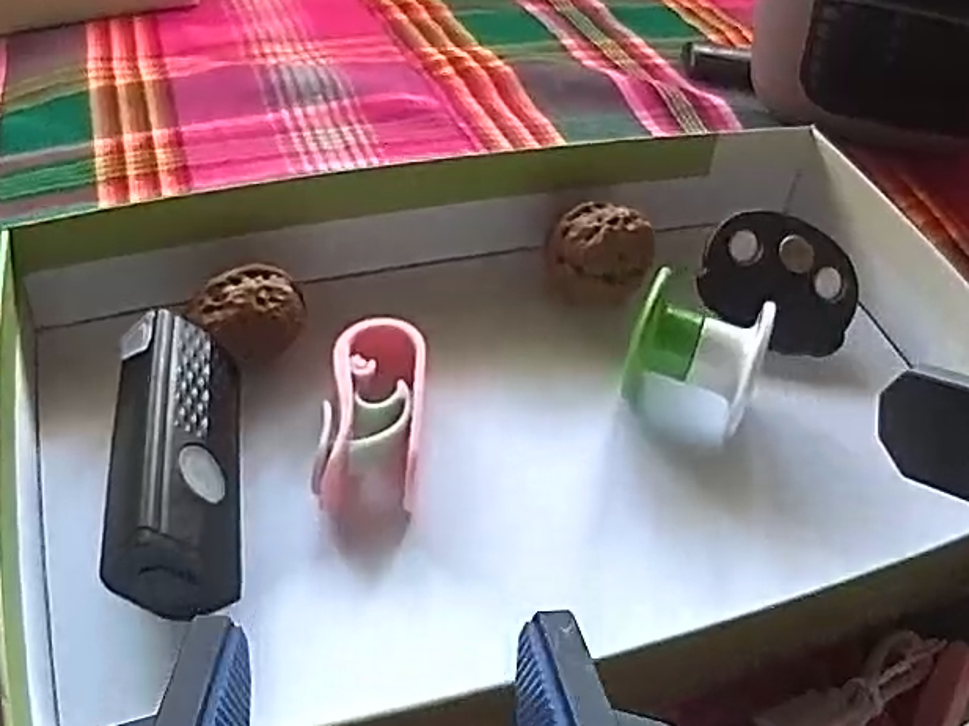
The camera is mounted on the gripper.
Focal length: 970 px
<question>Suppose the pink clip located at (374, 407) and the walnut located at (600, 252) swapped positions. From the camera's view, which side of the pink clip would the walnut sit on, right or left?
Options: left | right</question>
<answer>left</answer>
<question>Along the image's horizontal, which way should someone push the pink clip to move it toward the walnut, left or right?
Options: right | left</question>
<answer>right</answer>
